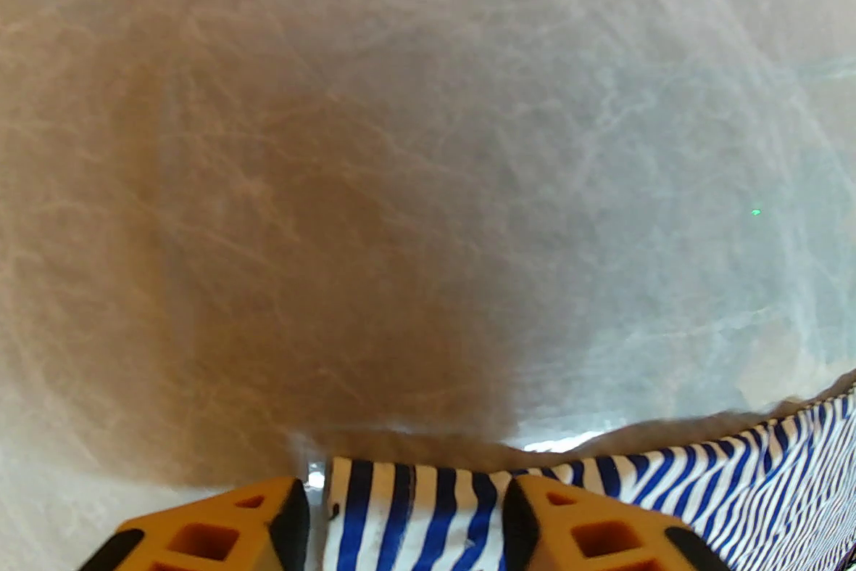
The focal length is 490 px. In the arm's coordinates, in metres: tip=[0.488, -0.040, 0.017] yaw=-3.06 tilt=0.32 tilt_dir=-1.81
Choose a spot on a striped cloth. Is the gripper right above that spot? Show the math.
Striped cloth: at (387, 508)
Spot straight below the gripper: (365, 460)
Gap right in the image ≈ 0.003 m
Gap up in the image ≈ -0.008 m
Image right, in the arm's axes = (cos(yaw), sin(yaw)) = (cos(-3.06), sin(-3.06)) = (-0.997, -0.082)
Image up, in the arm's axes = (-sin(yaw), cos(yaw)) = (0.082, -0.997)
Move = gap right · image right + gap up · image up = 0.003 · (-0.997, -0.082) + (-0.008) · (0.082, -0.997) = (-0.004, 0.008) m
New position = tip + move = (0.488, -0.040) + (-0.004, 0.008) = (0.484, -0.032) m
Length of the move = √((-0.004)² + 0.008²) = 0.009 m
Lined up (within 0.02 m)? 0.009 < 0.02, so yes
